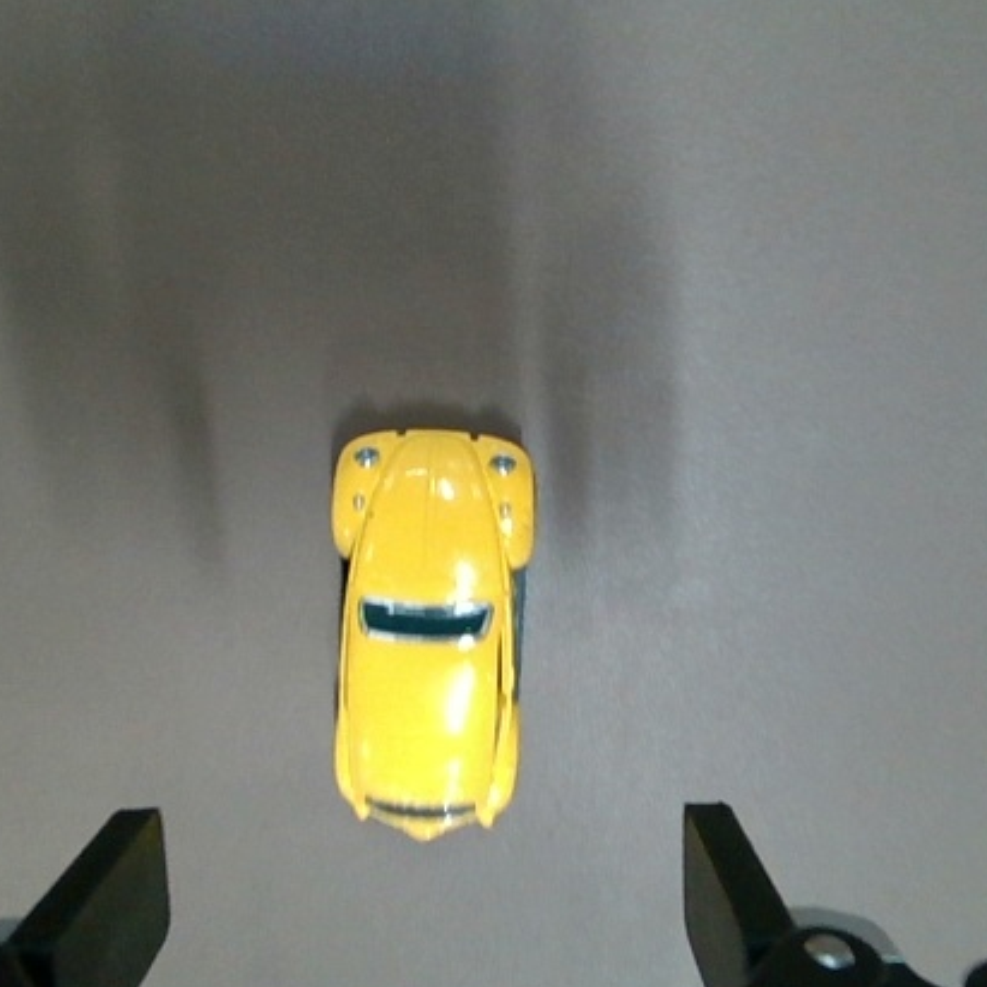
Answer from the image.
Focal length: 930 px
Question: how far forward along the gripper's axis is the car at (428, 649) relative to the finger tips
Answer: 1.3 inches

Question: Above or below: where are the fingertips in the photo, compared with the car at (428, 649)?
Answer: below

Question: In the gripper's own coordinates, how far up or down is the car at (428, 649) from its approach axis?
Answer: up: 0.8 inches

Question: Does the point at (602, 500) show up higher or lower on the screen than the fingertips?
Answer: higher

